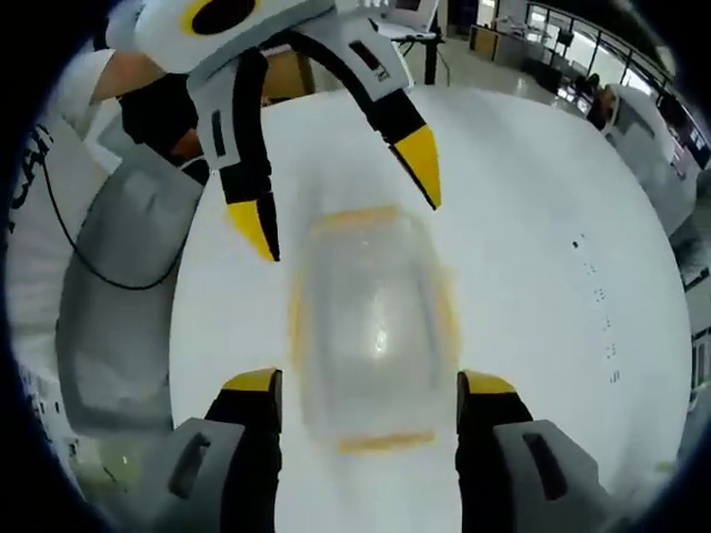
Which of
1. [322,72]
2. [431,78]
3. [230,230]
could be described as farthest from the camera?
[322,72]

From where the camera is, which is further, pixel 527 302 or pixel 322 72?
pixel 322 72

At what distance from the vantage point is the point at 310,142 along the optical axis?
1.164ft

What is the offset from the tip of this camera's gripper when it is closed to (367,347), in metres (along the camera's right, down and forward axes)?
(-0.008, 0.018, 0.089)

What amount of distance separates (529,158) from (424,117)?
0.213m

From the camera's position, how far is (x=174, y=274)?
0.288m

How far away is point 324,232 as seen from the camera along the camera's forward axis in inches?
10.71

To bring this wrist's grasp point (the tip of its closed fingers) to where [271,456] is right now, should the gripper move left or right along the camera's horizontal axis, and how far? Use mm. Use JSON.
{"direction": "left", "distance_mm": 43}

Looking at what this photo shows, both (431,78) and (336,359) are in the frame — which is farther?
(431,78)

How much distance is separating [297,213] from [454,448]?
0.323 metres

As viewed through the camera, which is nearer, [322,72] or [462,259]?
[462,259]

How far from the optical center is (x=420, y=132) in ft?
0.322

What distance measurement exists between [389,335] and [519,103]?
70.2cm

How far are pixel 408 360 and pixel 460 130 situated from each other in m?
0.392

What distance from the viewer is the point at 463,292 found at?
0.230 meters

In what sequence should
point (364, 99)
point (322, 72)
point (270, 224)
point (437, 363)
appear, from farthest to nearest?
point (322, 72) → point (437, 363) → point (270, 224) → point (364, 99)

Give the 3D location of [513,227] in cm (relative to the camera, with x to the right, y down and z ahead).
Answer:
(19.4, -5.6, 25.8)

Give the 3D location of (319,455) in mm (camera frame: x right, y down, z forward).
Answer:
(-43, 181, 173)

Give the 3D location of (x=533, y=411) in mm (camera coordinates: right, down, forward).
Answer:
(181, 151, 167)

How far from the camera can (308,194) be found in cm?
30.1

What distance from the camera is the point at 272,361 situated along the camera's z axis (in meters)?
0.215

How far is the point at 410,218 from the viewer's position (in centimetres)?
27.2

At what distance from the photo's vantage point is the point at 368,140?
13.50 inches

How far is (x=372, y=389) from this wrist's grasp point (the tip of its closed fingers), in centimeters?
9.0

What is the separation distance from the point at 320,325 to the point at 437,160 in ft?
0.601

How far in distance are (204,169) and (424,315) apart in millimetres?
752

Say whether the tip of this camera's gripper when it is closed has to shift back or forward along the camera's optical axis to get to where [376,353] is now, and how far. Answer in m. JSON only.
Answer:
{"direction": "forward", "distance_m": 0.085}
